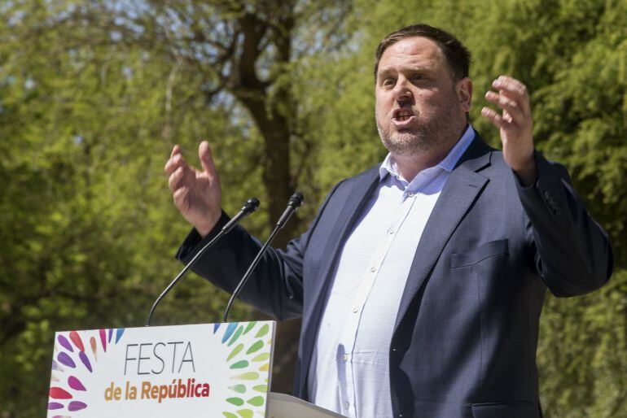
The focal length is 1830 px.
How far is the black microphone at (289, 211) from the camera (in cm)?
552.3
